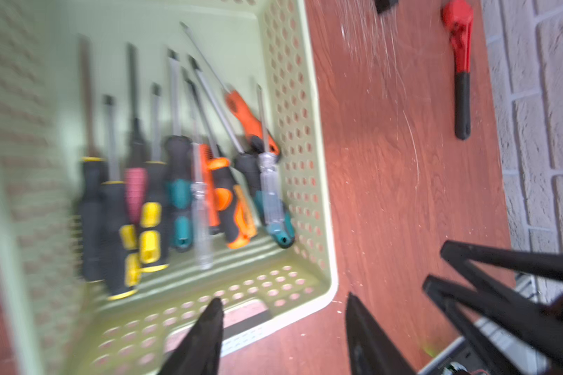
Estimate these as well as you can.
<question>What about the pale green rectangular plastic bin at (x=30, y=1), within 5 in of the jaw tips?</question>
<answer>No.</answer>
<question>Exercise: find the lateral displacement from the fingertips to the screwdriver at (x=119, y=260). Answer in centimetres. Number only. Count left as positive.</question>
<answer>13</answer>
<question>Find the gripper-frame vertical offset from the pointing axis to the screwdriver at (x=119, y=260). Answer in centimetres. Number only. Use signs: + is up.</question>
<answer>-5</answer>
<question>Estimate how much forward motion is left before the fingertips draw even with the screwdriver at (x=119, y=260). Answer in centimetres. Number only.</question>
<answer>7</answer>
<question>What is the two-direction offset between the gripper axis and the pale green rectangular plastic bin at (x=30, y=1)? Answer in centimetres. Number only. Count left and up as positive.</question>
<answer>(20, 11)</answer>
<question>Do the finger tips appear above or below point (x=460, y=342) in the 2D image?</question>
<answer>Above.</answer>
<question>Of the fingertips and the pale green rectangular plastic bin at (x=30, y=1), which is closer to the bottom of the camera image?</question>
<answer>The fingertips.</answer>
